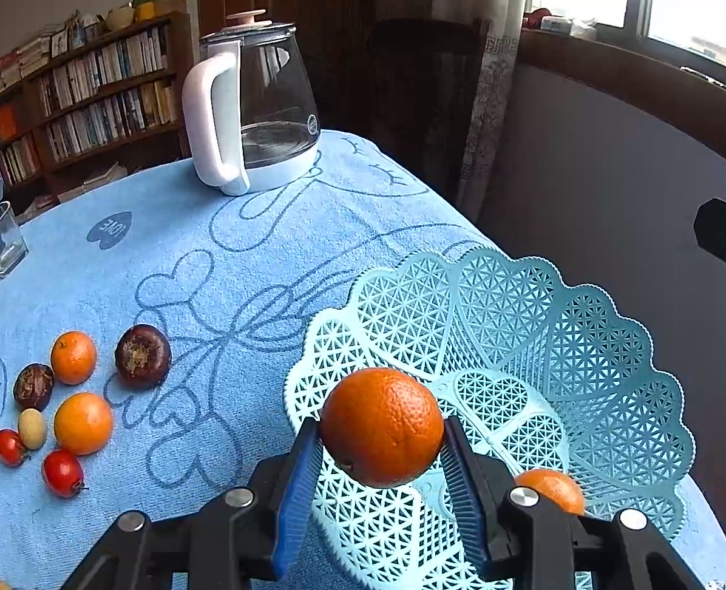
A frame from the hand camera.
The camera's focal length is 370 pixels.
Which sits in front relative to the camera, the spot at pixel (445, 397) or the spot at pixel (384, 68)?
the spot at pixel (445, 397)
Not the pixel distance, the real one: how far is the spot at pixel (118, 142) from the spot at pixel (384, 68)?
123.1 cm
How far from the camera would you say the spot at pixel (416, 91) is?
105.6 cm
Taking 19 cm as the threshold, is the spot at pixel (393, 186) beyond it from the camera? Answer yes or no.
yes
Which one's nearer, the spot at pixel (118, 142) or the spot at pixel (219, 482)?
the spot at pixel (219, 482)
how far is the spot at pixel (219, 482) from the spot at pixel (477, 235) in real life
29.6 cm
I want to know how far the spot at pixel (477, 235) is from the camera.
34.1 cm
